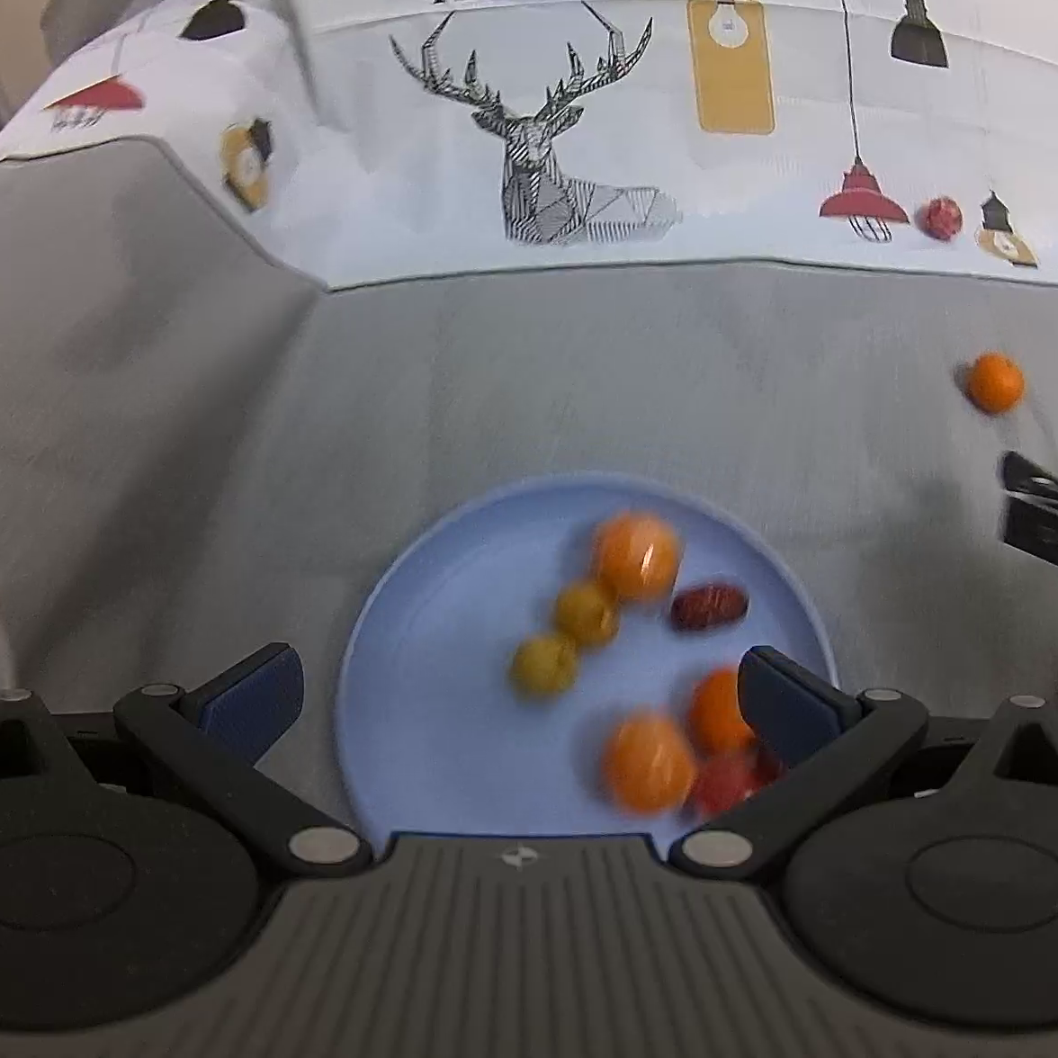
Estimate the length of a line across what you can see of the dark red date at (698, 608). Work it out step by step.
Physical size ~ 3.5 cm
Edge pixels: (669, 616), (748, 597)
Size in the image = sqrt((748 - 669)**2 + (616 - 597)**2) = 81 px
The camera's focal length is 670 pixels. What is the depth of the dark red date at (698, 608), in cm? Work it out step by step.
Distance = focal length * physical size / size in the image = 670 * 3.5 / 81 = 29.0 cm
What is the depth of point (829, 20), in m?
0.382
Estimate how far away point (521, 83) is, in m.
0.429
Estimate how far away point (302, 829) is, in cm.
6.2
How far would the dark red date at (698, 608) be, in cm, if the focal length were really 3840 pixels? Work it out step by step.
Distance = focal length * physical size / size in the image = 3840 * 3.5 / 81 = 165.9 cm
